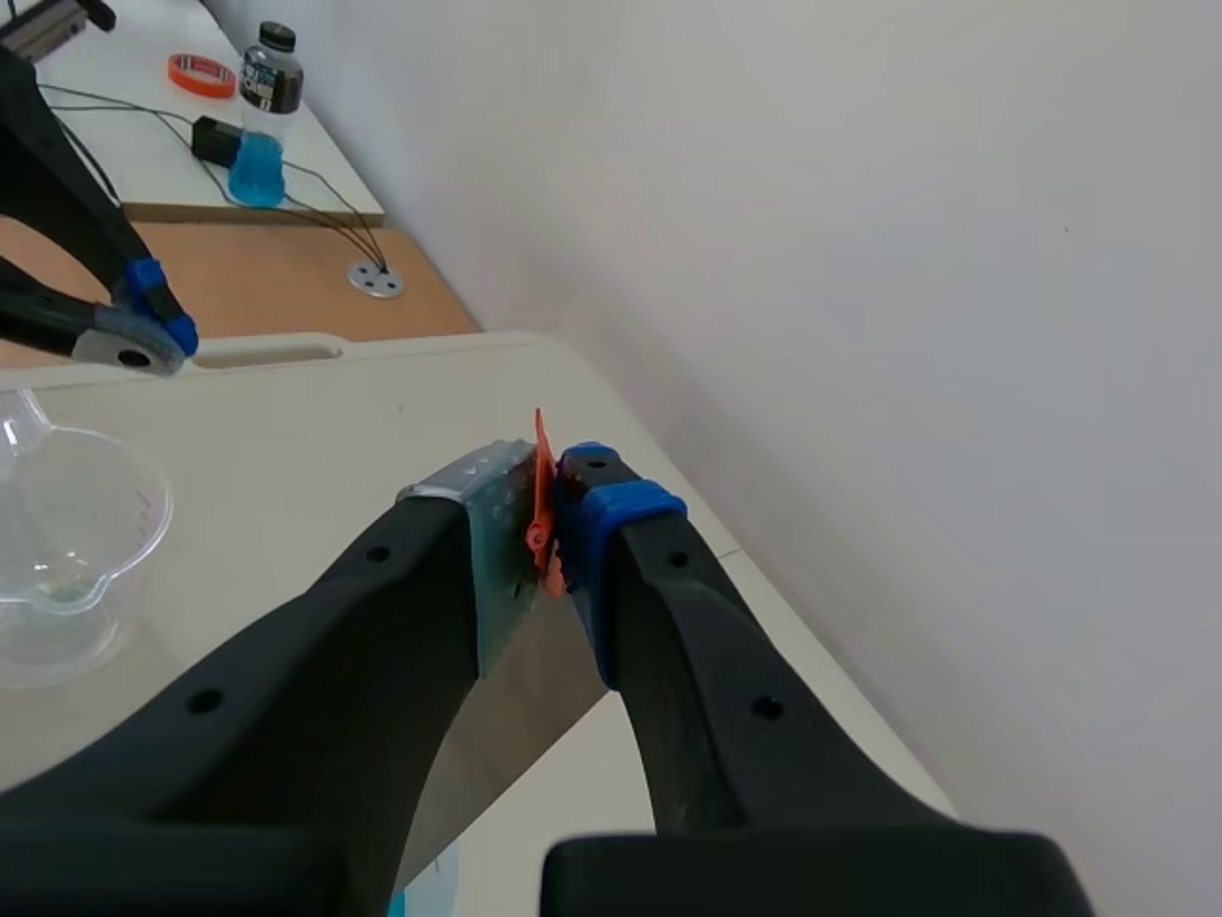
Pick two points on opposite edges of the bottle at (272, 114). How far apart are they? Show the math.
Real size ≈ 5.9 cm
Opposite edges: (242, 111), (293, 117)
Size in pixels = √((293 - 242)² + (117 - 111)²) = 51 px
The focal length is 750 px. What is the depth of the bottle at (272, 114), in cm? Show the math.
Depth = focal length × real size / size in pixels = 750 × 5.9 / 51 = 86.8 cm
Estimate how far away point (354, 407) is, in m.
0.52
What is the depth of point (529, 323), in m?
0.95
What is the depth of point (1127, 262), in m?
0.50
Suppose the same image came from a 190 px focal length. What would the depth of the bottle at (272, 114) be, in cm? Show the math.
Depth = focal length × real size / size in pixels = 190 × 5.9 / 51 = 22.0 cm
